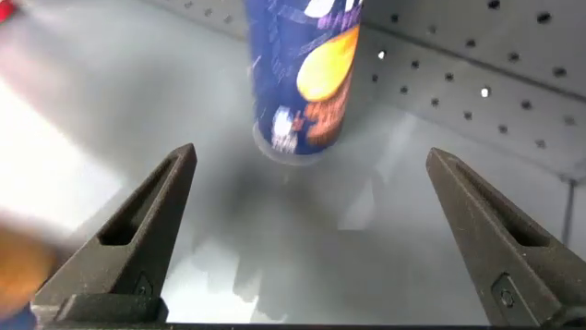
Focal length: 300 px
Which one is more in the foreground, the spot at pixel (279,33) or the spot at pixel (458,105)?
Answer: spot at pixel (279,33)
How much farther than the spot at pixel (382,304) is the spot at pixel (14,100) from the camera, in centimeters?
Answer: 10.7
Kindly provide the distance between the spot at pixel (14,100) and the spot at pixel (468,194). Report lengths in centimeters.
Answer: 39.3
